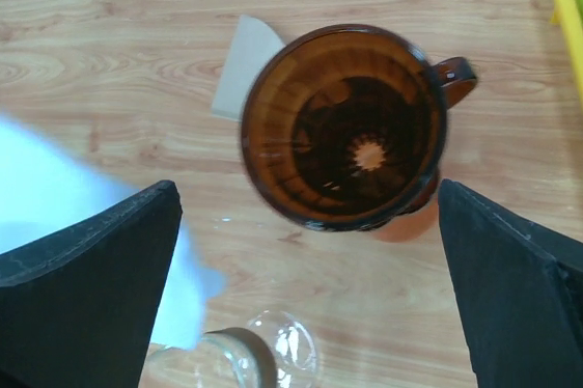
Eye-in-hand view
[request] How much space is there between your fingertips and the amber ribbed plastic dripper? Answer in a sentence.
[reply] Measured from the fingertips, the amber ribbed plastic dripper is 0.135 metres away.
